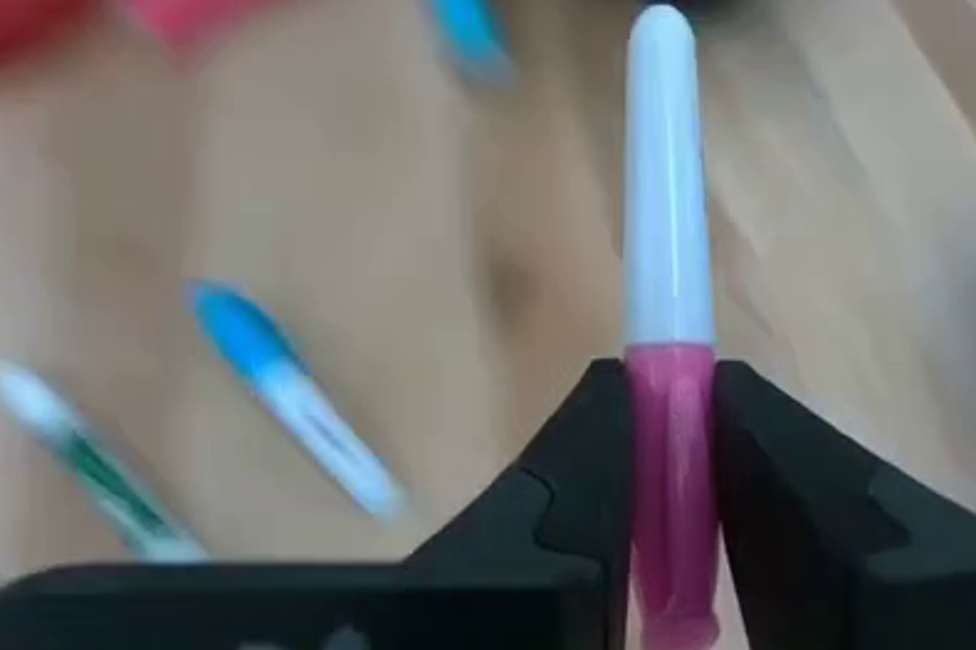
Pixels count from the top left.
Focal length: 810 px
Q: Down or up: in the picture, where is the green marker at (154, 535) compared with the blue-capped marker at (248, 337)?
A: down
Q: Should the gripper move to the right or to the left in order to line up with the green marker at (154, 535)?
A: left
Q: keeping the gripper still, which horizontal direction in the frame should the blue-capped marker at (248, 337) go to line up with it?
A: right
